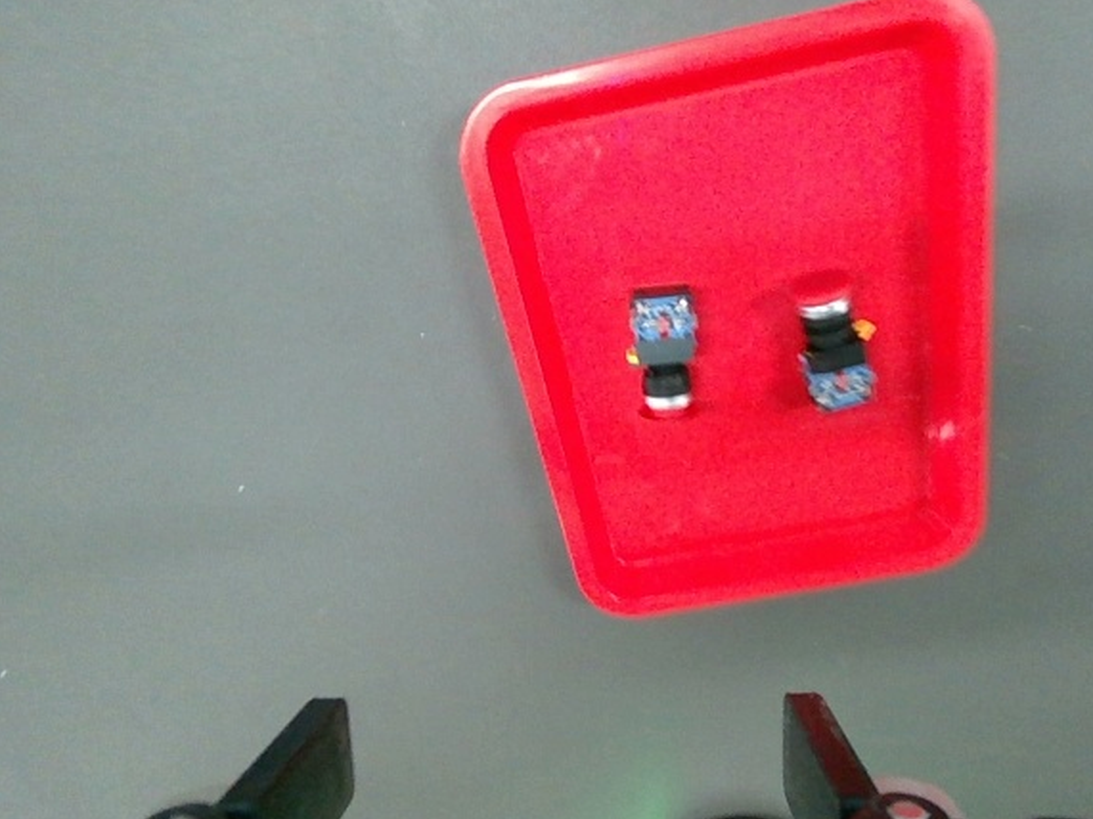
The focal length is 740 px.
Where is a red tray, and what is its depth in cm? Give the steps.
Position in the image: (745, 163)
Edges: (711, 37), (837, 582)
Span in pixels = √((837 - 711)² + (582 - 37)²) = 559 px
Real span ≈ 33.0 cm
Depth = focal length · real span / span in pixels = 740 · 33.0 / 559 = 43.7 cm
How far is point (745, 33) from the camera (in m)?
0.348
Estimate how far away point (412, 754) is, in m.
0.597
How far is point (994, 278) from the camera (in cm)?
42.4
